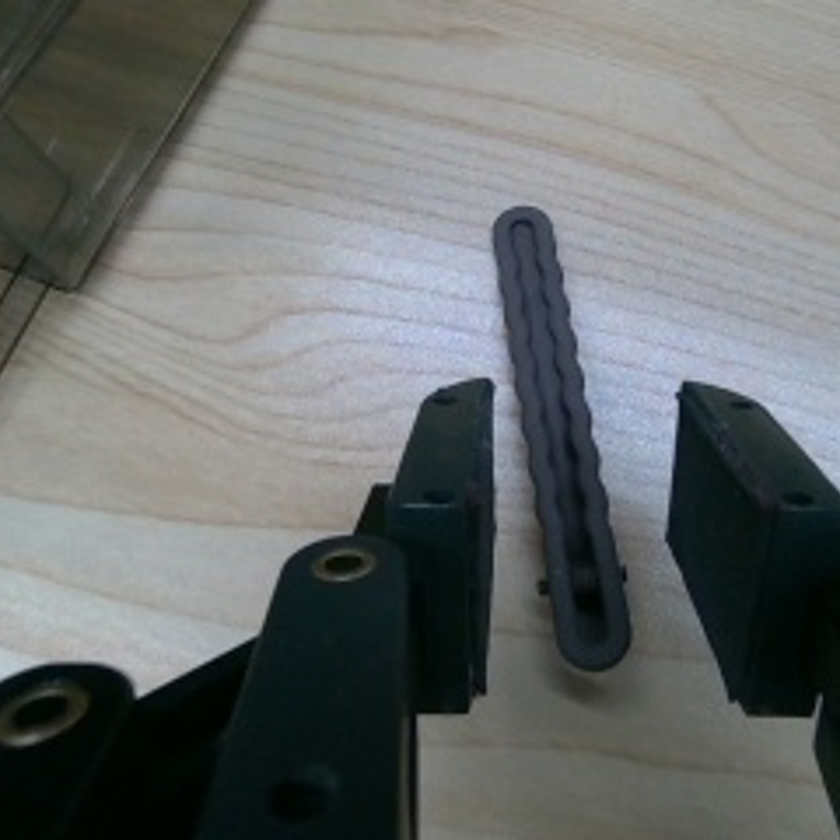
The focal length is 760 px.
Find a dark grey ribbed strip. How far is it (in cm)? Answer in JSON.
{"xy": [554, 404], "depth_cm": 12.3}
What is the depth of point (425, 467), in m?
0.078
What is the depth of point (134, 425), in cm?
12.8
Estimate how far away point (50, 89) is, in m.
0.112
